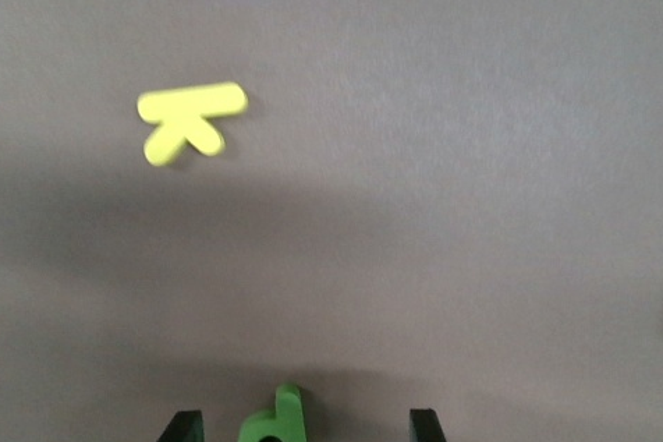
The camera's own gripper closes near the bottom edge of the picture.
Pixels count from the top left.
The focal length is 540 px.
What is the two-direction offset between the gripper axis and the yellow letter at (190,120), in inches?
1.4 in to the left / 3.7 in up
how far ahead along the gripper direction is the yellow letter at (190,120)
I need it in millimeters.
around 15 mm
